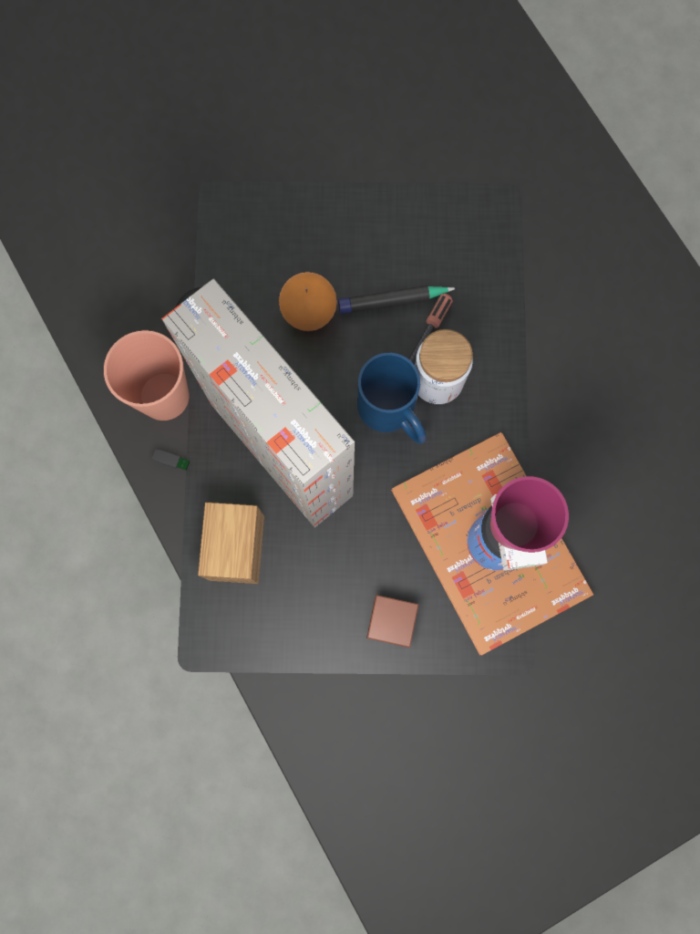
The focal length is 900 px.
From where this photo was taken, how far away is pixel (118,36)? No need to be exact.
1182 mm
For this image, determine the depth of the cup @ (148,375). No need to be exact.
1079 mm
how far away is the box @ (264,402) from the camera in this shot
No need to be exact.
781 mm
